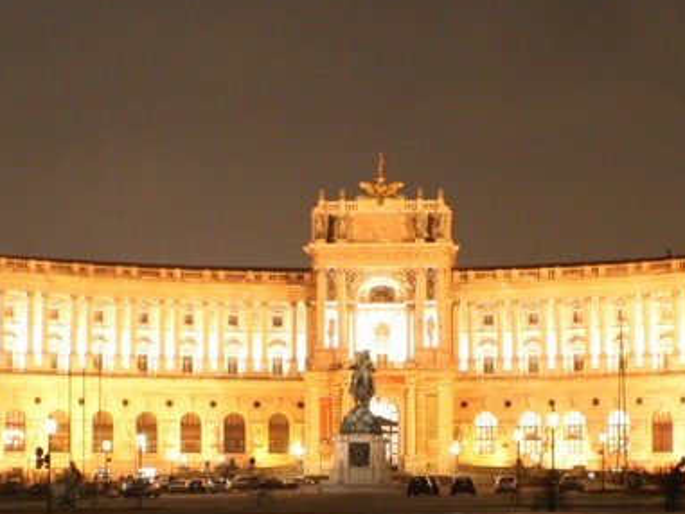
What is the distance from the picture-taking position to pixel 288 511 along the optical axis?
66.2 metres

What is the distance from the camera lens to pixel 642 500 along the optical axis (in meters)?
77.6

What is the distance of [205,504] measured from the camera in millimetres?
76784

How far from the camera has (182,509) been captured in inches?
2720

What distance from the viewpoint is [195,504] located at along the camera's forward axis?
252 feet

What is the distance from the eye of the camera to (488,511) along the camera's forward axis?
64.3m
